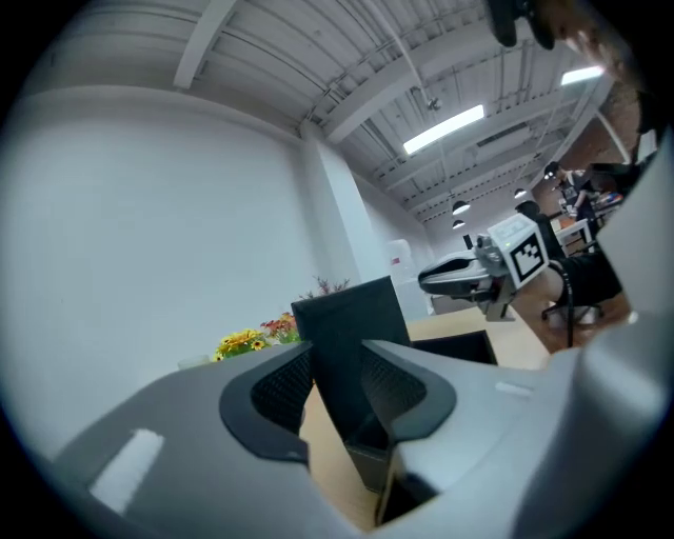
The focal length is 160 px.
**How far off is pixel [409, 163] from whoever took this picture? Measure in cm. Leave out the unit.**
267.4

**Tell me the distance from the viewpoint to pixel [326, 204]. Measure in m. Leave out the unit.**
1.314

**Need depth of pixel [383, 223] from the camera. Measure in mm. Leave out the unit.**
2632

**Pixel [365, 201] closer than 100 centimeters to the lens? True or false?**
false

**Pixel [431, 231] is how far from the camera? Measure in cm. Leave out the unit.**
469.2

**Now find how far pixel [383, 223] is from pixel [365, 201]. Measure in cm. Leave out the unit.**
51.0

